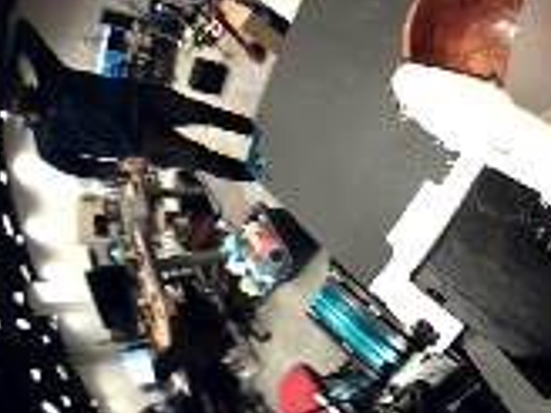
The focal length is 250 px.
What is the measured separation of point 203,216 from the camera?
2.766 metres

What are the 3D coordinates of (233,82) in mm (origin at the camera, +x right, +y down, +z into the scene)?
(-450, -1107, 2304)

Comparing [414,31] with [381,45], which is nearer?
[414,31]

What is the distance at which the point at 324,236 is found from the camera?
0.429m

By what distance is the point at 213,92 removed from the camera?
252.1 centimetres

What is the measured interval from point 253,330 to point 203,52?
10.244 ft

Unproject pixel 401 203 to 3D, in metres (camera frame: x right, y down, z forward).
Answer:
(0.160, 0.002, 0.314)

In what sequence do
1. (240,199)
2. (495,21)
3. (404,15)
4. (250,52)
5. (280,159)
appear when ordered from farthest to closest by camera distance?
(240,199) > (250,52) > (280,159) > (404,15) > (495,21)

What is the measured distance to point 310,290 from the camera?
5.954 ft

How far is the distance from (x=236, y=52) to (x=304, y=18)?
218.7 centimetres

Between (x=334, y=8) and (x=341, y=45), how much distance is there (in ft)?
0.279

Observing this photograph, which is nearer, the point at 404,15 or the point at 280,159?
the point at 404,15

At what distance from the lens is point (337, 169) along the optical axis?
0.394m

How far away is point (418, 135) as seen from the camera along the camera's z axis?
0.917ft

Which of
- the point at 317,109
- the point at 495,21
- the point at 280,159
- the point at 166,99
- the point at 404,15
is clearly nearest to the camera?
the point at 495,21

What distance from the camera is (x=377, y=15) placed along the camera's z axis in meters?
0.296

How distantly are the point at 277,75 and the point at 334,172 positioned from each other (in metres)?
0.251

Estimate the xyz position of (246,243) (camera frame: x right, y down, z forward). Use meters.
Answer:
(-0.159, 0.203, 1.512)

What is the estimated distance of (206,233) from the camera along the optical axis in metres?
2.667

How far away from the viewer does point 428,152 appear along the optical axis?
273 mm

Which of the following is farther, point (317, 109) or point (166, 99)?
point (166, 99)

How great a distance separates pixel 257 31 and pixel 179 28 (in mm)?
3194

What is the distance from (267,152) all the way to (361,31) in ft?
0.968
